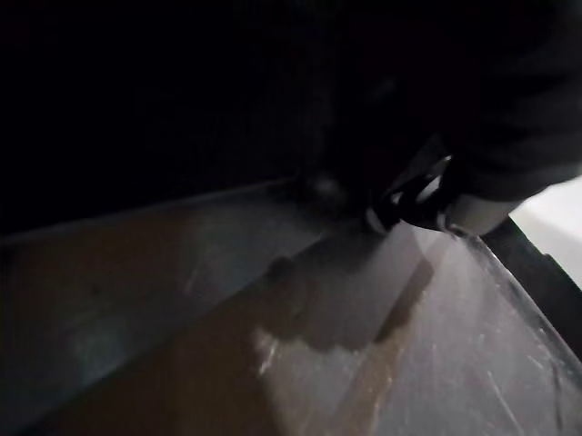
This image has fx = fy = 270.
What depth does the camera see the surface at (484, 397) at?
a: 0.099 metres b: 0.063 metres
a
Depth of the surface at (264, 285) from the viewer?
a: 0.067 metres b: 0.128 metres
a
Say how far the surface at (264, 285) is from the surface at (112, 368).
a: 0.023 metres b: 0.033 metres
b
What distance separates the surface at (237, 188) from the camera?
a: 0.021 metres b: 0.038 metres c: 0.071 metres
c
